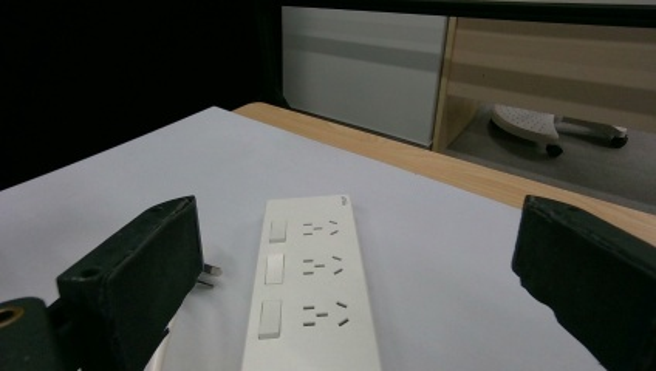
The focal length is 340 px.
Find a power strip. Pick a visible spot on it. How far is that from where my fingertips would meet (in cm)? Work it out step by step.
Where the fingertips would meet: pixel (354, 204), depth ≈ 11.2 cm
Power strip: pixel (310, 322), depth ≈ 22.7 cm
Forward = object depth - fingertip depth = 22.7 - 11.2 = 11.5 cm
Right of the fingertips ≈ -2.0 cm
Down from the fingertips ≈ 8.6 cm
Total distance = √(forward² + right² + down²) = √(11.5² + (-2.0)² + 8.6²) = 14.5 cm
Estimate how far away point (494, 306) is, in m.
0.256
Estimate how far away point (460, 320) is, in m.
0.249
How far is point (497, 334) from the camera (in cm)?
23.8
